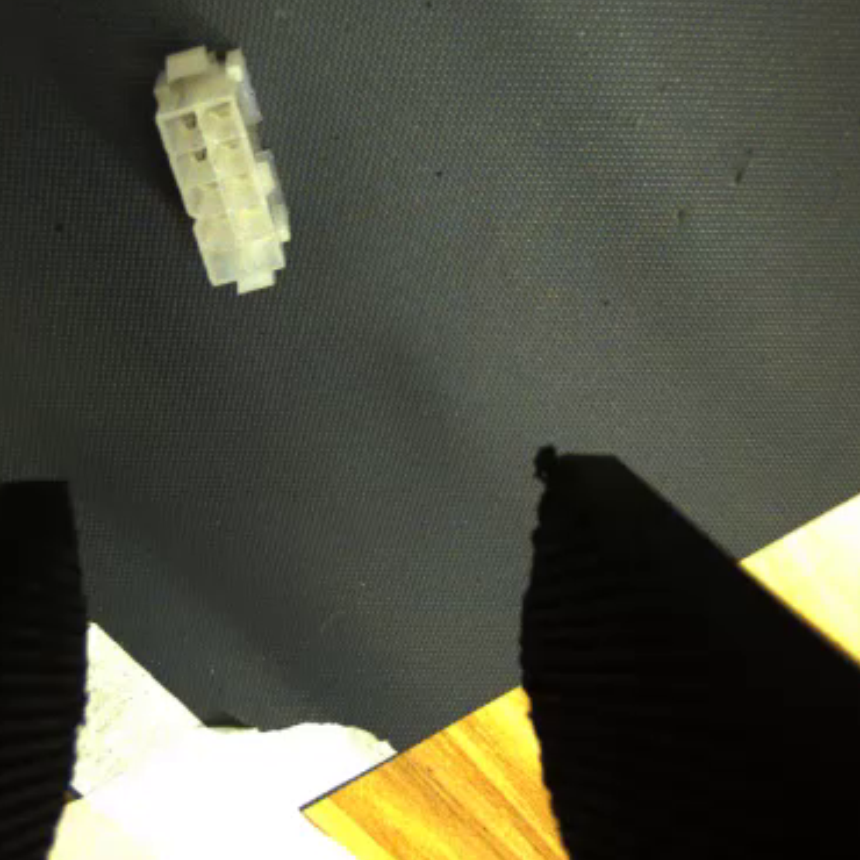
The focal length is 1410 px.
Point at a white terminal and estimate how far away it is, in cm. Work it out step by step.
Position in the image: (203, 91)
Edges: (188, 49), (257, 286)
Span in pixels = sqrt((257 - 188)^2 + (286 - 49)^2) = 247 px
Actual span: about 2.7 cm
Distance from the camera = focal length * actual span / span in pixels = 1410 * 2.7 / 247 = 15.4 cm
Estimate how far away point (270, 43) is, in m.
0.16
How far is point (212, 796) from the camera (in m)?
0.21
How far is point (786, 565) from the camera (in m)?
0.20
